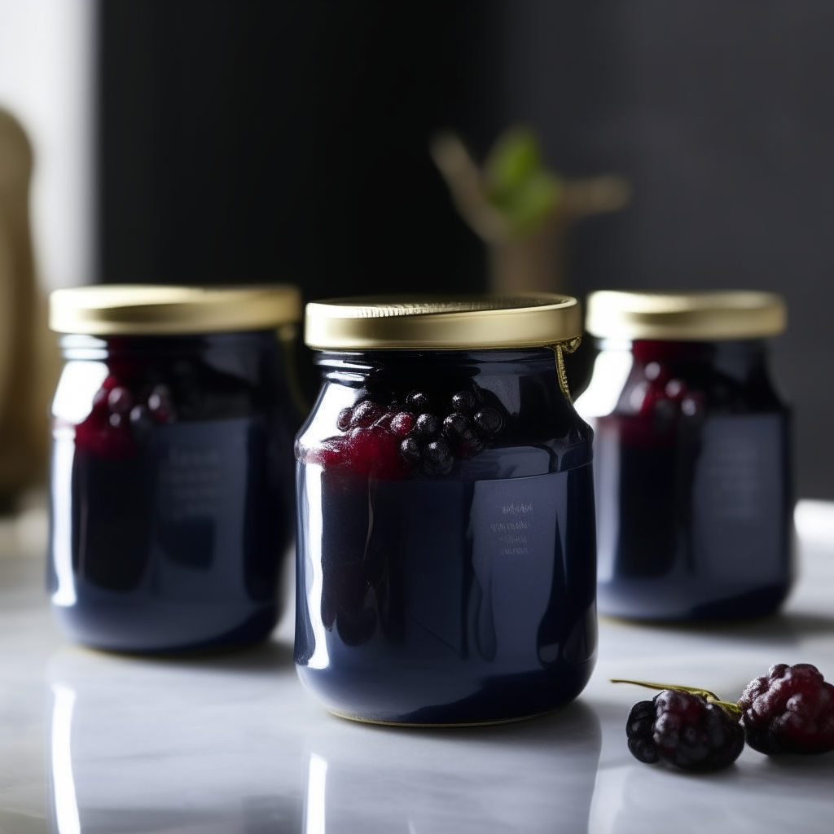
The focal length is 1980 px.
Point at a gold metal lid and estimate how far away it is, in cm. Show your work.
Location: (442, 322)
Edges: (305, 325), (580, 318)
Apparent size = √((580 − 305)² + (325 − 318)²) = 275 px
True size ≈ 6.7 cm
Depth = focal length × true size ÷ apparent size = 1980 × 6.7 ÷ 275 = 48.2 cm
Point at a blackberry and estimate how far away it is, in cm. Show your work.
Location: (684, 732)
Edges: (628, 722), (743, 743)
Apparent size = √((743 − 628)² + (743 − 722)²) = 117 px
True size ≈ 2.7 cm
Depth = focal length × true size ÷ apparent size = 1980 × 2.7 ÷ 117 = 45.7 cm
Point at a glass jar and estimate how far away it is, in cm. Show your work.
Location: (445, 512)
Edges: (445, 302), (445, 722)
Apparent size = 722 − 302 = 420 px
True size ≈ 10.3 cm
Depth = focal length × true size ÷ apparent size = 1980 × 10.3 ÷ 420 = 48.6 cm
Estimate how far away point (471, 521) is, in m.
0.477
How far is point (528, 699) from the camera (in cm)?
49.4
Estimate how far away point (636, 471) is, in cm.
57.9
